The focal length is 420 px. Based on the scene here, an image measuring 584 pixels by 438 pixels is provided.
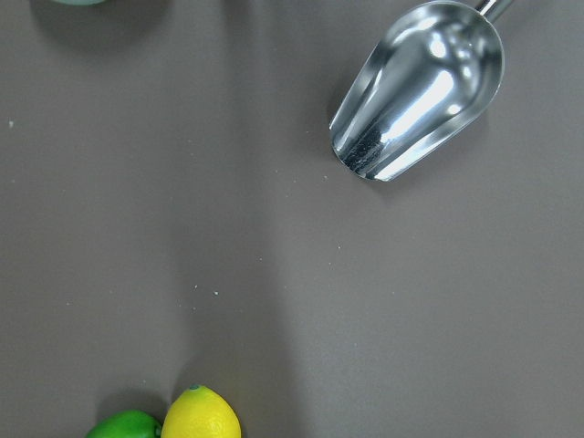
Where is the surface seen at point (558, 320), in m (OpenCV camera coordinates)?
(0.230, 0.089, 0.363)

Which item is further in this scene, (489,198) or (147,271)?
(147,271)

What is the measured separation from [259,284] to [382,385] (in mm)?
142

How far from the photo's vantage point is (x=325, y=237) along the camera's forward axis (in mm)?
376

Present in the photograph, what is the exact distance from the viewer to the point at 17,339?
15.75 inches

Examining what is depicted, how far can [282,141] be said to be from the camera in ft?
1.233

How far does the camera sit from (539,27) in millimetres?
357

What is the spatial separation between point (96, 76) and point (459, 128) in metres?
0.323

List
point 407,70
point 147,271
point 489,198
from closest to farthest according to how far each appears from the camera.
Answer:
1. point 407,70
2. point 489,198
3. point 147,271

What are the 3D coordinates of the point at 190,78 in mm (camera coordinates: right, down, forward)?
(-93, -125, 380)

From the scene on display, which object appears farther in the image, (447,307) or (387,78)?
(447,307)

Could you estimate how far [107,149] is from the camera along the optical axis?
1.272 ft

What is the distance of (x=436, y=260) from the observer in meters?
0.369

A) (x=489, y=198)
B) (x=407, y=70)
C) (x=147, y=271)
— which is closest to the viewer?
(x=407, y=70)

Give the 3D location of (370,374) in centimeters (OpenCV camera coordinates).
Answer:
(6.9, 14.0, 37.7)

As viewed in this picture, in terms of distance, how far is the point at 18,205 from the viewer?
1.298 ft

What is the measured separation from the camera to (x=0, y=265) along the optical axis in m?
0.399

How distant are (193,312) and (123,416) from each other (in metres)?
0.105

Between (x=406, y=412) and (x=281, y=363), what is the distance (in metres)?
0.119

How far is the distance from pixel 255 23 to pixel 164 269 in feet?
0.775

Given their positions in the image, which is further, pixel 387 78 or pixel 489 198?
pixel 489 198

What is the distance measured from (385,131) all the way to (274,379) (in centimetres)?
23.9

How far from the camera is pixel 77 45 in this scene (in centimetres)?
38.7
